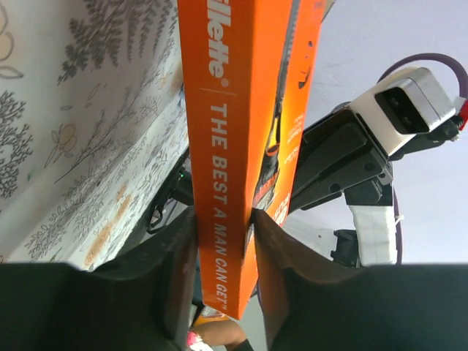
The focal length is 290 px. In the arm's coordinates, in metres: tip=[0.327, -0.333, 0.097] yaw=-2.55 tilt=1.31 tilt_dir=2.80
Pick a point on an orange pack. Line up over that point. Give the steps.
Orange pack: pixel (249, 50)
Spot straight below the gripper: (84, 151)
Error right in the picture ≈ 0.064 m
Error up in the picture ≈ 0.054 m
Picture right, in the arm's axes = (cos(yaw), sin(yaw)) = (cos(-2.55), sin(-2.55)) = (-0.830, -0.558)
Picture up, in the arm's axes = (-sin(yaw), cos(yaw)) = (0.558, -0.830)
Move = error right × picture right + error up × picture up = 0.064 × (-0.830, -0.558) + 0.054 × (0.558, -0.830) = (-0.023, -0.081) m
Target = tip + move = (0.327, -0.333) + (-0.023, -0.081) = (0.304, -0.414) m
Length of the move = √((-0.023)² + (-0.081)²) = 0.084 m
Lined up already (within 0.02 m)? 0.084 ≥ 0.02, so no
